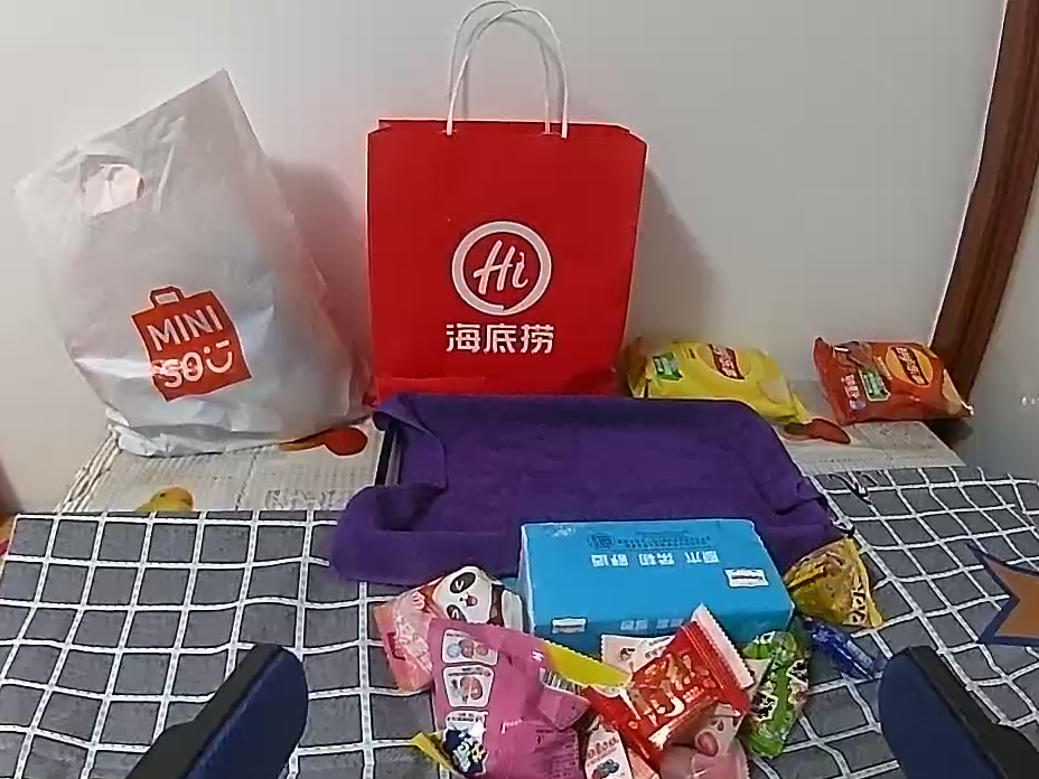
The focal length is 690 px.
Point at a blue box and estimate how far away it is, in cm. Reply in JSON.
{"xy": [652, 584], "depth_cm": 39.2}
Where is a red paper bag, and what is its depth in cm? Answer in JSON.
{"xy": [506, 260], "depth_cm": 56.5}
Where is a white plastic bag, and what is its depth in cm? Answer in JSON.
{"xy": [181, 281], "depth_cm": 46.1}
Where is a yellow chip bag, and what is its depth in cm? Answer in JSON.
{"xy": [712, 375], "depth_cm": 69.1}
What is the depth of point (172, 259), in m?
0.44
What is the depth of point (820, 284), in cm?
75.9
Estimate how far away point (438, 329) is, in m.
0.59
